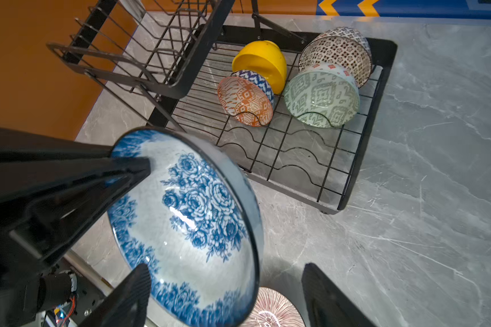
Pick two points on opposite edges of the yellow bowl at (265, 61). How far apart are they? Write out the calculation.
True size: about 9.3 cm
Edge pixels: (240, 50), (286, 75)
Apparent size = sqrt((286 - 240)^2 + (75 - 50)^2) = 52 px
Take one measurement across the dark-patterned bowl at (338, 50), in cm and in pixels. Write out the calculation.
True size: about 10.0 cm
Edge pixels: (308, 44), (372, 62)
Apparent size = sqrt((372 - 308)^2 + (62 - 44)^2) = 66 px
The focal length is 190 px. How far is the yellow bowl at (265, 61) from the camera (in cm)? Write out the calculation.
Depth = focal length * true size / apparent size = 190 * 9.3 / 52 = 34.0 cm
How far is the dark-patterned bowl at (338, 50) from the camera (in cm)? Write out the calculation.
Depth = focal length * true size / apparent size = 190 * 10.0 / 66 = 28.8 cm
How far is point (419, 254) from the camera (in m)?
0.282
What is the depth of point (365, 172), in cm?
33.2
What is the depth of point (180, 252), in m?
0.158
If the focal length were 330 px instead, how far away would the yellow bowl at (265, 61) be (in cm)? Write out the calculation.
Depth = focal length * true size / apparent size = 330 * 9.3 / 52 = 59.0 cm
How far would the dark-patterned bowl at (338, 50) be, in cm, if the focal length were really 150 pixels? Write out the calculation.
Depth = focal length * true size / apparent size = 150 * 10.0 / 66 = 22.7 cm
